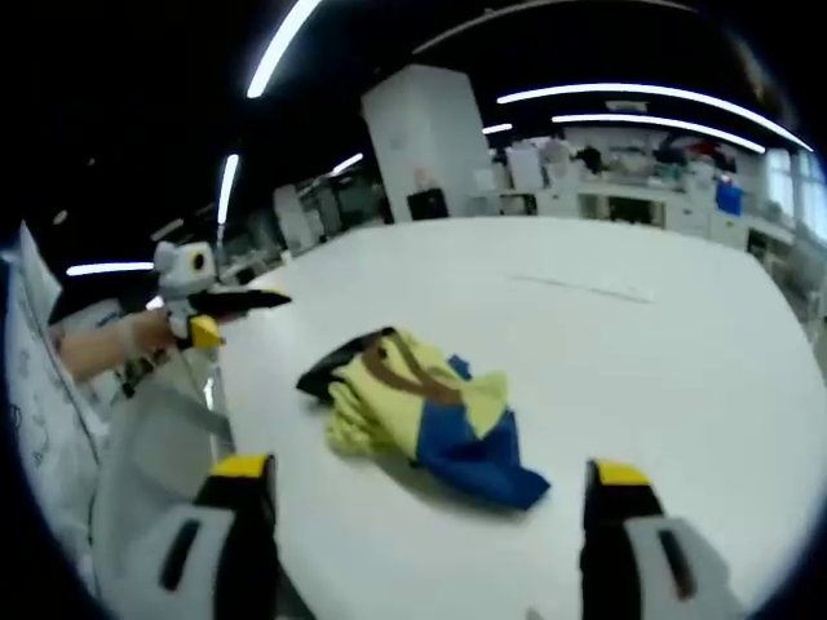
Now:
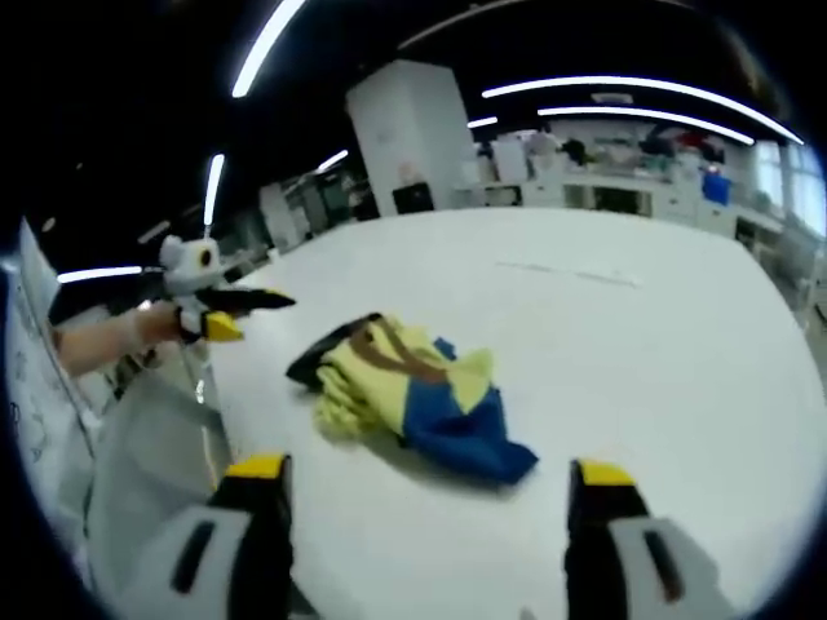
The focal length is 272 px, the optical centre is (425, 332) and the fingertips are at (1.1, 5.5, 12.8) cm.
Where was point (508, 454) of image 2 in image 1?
[521, 480]
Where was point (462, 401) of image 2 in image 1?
[476, 425]
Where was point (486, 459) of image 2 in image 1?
[499, 485]
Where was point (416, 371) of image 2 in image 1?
[430, 391]
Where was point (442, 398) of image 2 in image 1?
[456, 421]
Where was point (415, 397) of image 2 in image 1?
[429, 420]
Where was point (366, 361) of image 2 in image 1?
[379, 379]
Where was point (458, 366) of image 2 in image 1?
[472, 386]
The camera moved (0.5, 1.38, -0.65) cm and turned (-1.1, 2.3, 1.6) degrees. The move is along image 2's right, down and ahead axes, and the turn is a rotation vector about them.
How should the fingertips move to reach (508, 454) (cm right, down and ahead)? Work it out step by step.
Same point in image 1: (521, 480)
Lens distortion: too large to triangulate
Depth by eye: about 17.9 cm
Right of the camera: about 6.0 cm
Down from the camera: about 8.9 cm
Offset = (right, down, depth) - fingertips = (6.0, 8.9, 17.9) - (1.1, 5.5, 12.8) = (4.9, 3.4, 5.1) cm
Is that point where the fingertips would close? no
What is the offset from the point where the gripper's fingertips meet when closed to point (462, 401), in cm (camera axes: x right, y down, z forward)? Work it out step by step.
Same point in image 1: (476, 425)
Lens distortion: too large to triangulate
Depth by eye: about 22.8 cm
Right of the camera: about 3.1 cm
Down from the camera: about 6.0 cm
Offset = (right, down, depth) - fingertips = (3.1, 6.0, 22.8) - (1.1, 5.5, 12.8) = (2.0, 0.5, 10.0) cm
Is that point where the fingertips would close? no
